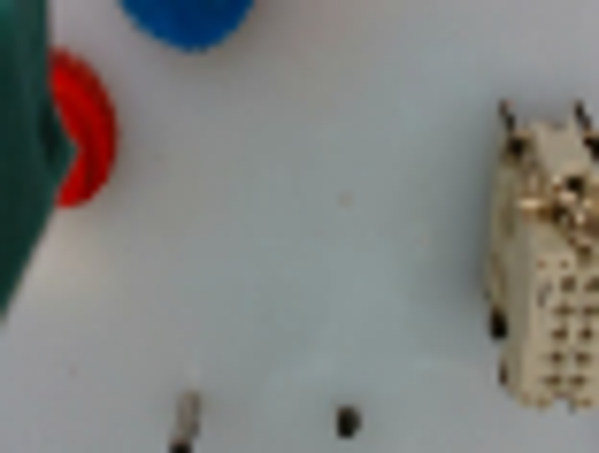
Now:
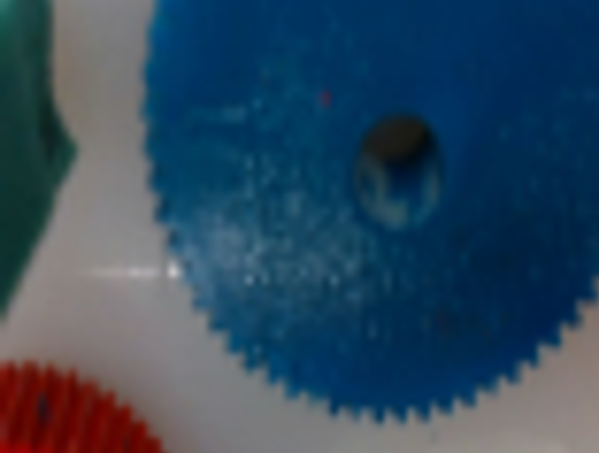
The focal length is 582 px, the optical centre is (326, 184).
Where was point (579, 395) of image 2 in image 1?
out of view
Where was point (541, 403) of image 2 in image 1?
out of view
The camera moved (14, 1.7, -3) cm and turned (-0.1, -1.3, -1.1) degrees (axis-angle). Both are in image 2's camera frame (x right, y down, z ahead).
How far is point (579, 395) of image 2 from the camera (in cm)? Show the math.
In image 1: out of view, so can't triangulate
Estimated depth ≈ 28.2 cm
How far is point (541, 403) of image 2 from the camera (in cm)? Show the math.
In image 1: out of view, so can't triangulate
Estimated depth ≈ 28.3 cm
